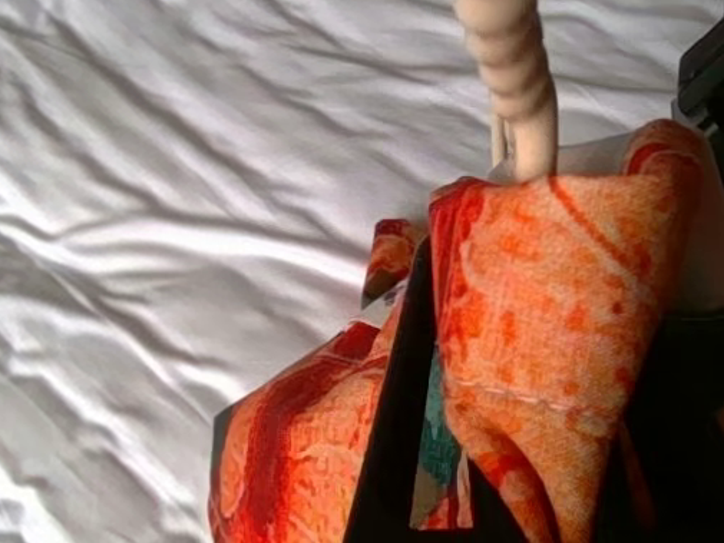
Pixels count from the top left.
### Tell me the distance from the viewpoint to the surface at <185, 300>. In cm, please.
56.8 cm

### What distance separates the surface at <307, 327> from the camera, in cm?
54.7 cm

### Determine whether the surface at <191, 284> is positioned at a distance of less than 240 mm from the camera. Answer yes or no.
no

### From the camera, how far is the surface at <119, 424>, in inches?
20.9 in

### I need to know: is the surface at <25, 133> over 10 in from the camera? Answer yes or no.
yes

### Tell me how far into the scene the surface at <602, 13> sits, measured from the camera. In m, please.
0.661 m

